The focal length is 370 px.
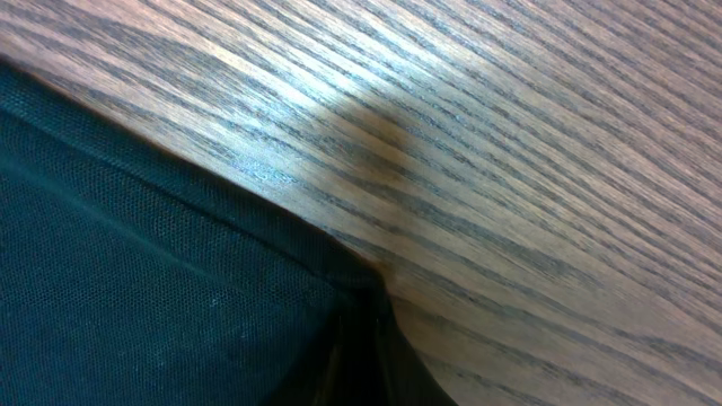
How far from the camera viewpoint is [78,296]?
0.10 m

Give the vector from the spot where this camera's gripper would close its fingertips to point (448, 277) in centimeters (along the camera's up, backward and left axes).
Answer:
(1.4, -0.5, -2.5)

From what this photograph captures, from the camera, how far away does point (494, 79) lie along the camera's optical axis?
0.09 metres

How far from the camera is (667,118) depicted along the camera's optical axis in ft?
0.31

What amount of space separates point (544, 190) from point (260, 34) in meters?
0.09

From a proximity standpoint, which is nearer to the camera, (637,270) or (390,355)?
(390,355)

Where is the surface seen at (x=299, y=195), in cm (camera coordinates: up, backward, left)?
(0.2, -9.8, 1.6)

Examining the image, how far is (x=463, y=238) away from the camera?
99 mm

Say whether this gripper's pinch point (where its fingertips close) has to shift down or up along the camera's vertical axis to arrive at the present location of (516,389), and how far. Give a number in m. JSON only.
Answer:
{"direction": "down", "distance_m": 0.019}

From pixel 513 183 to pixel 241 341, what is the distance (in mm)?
85

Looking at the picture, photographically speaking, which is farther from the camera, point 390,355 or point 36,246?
point 36,246

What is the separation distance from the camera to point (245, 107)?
9.5 cm

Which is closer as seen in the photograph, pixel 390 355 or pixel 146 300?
pixel 390 355

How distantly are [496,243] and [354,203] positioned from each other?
0.131 feet

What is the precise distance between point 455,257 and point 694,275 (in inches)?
2.60

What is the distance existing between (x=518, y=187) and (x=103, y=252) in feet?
0.37

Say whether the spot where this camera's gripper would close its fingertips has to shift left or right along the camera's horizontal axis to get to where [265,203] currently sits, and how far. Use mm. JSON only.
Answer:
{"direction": "left", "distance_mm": 24}

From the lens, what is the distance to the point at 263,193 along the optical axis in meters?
0.10

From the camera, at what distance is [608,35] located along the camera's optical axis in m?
0.09

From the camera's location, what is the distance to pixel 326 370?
0.212ft

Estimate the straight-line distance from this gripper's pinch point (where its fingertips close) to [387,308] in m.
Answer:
0.01

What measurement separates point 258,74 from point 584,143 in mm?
87

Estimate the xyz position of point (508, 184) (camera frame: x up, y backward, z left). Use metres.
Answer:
(0.005, -0.097, -0.040)

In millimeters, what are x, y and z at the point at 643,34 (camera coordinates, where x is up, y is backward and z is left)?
(43, -93, -73)

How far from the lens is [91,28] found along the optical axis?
0.09 m
